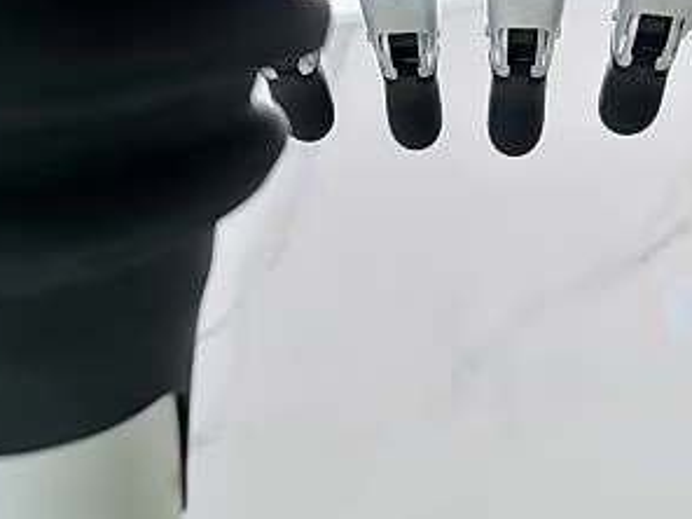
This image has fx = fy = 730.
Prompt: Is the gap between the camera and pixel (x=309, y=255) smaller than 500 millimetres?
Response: nope

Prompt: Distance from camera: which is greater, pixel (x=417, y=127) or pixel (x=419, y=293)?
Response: pixel (x=419, y=293)

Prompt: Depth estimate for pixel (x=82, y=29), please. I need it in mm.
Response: about 51 millimetres

